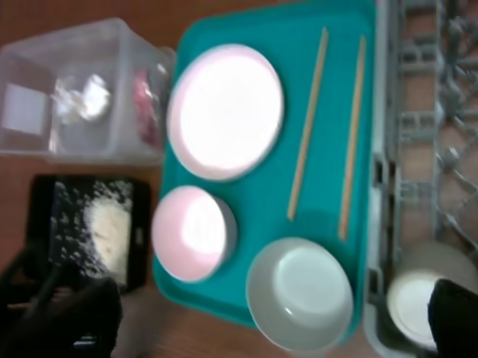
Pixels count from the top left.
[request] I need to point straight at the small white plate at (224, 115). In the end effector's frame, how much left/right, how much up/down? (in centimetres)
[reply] You'd move 7.2 centimetres to the left and 3.9 centimetres down.
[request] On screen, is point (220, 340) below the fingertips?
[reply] Yes.
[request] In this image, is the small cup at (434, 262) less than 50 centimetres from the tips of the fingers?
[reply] yes
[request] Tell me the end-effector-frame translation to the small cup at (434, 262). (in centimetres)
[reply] The TCP reaches the small cup at (434, 262) after a tool-frame translation of 12.6 centimetres to the right, 9.5 centimetres down and 13.2 centimetres forward.
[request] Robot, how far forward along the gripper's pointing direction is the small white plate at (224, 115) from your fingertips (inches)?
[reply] About 14.8 inches.
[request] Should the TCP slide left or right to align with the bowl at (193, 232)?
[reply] It's left for the bowl at (193, 232).
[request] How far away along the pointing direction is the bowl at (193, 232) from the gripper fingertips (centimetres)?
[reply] Something like 31.3 centimetres.
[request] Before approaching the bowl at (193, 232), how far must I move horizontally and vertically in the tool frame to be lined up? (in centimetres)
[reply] The alignment correction needed for the bowl at (193, 232) in gripper coordinates is 11.6 centimetres to the left and 19.0 centimetres down.
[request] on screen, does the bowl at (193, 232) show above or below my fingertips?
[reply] In the shot, the bowl at (193, 232) is above the fingertips.
